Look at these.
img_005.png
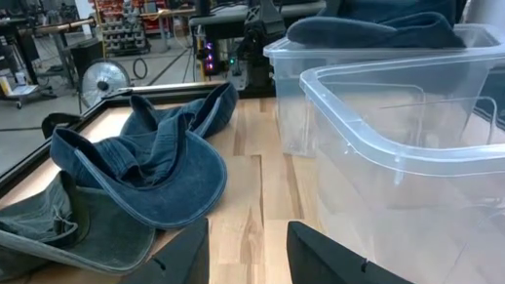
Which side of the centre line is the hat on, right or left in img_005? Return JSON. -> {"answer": "left"}
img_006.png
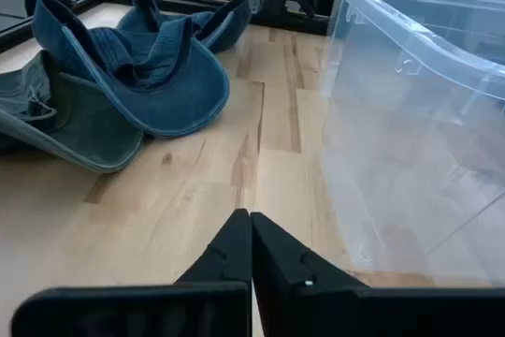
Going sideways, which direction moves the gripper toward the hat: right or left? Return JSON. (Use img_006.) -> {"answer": "left"}
